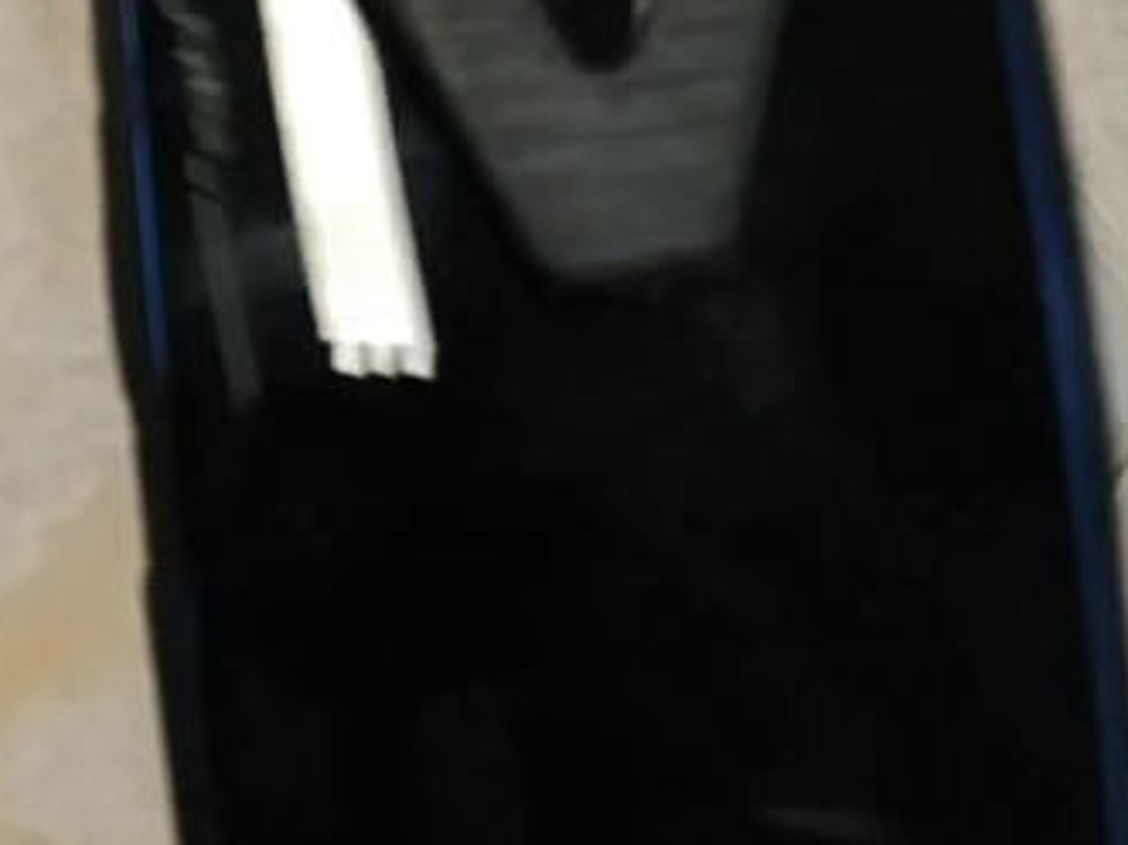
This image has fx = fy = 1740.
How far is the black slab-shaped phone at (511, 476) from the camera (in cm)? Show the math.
Actual span ≈ 7.4 cm
Edges: (150, 511), (1103, 419)
Span in the image = sqrt((1103 - 150)^2 + (511 - 419)^2) = 957 px
Depth = focal length * actual span / span in the image = 1740 * 7.4 / 957 = 13.5 cm
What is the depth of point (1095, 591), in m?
0.132
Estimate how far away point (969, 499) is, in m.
0.131
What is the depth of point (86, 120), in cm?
31.8
